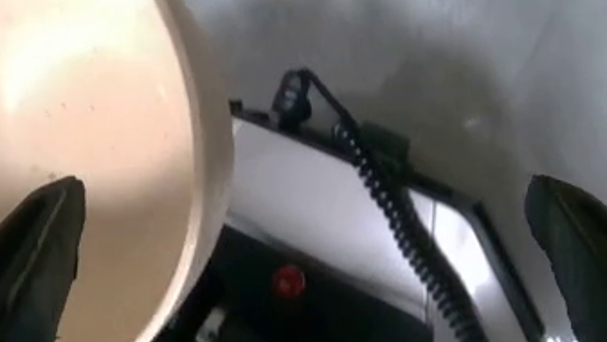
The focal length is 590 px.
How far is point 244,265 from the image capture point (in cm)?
54.0

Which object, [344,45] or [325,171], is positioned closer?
[325,171]

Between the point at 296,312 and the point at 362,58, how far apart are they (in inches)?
12.83

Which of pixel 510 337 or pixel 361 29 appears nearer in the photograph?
pixel 510 337

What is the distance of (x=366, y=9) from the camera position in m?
0.700

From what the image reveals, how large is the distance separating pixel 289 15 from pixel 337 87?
106 millimetres

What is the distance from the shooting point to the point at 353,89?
72.1 cm

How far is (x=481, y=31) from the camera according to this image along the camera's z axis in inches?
26.03

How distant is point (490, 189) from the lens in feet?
2.237

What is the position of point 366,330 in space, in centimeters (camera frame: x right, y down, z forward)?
(5.3, 13.8, 51.0)

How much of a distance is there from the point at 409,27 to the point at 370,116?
10.9cm

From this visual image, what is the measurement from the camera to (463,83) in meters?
0.676

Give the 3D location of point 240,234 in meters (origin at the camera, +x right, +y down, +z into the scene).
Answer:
(-0.058, 0.058, 0.534)

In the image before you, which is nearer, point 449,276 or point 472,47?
point 449,276

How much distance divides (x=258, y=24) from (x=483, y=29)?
26.8 centimetres

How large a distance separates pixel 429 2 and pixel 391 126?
0.469 feet

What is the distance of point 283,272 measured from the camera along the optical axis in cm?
52.1

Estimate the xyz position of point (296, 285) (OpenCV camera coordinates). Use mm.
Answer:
(-7, 101, 519)

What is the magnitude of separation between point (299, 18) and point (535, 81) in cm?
27.8

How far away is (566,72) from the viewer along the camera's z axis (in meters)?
0.639

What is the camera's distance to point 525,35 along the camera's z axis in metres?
0.647
